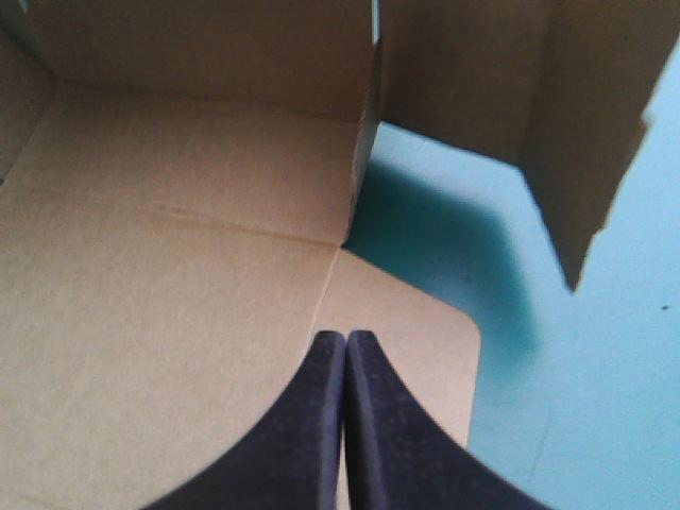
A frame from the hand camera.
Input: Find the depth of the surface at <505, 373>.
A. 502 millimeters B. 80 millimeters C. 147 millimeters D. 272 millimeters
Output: D.
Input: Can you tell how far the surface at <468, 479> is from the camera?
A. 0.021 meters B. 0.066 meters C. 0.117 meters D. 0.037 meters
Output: B.
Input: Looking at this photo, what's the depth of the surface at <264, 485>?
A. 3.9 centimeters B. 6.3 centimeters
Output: B.
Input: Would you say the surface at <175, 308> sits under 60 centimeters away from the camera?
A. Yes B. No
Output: A.
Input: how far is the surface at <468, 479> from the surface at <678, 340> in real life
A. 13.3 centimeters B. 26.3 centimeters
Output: B.
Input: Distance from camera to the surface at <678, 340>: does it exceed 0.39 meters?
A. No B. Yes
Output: A.
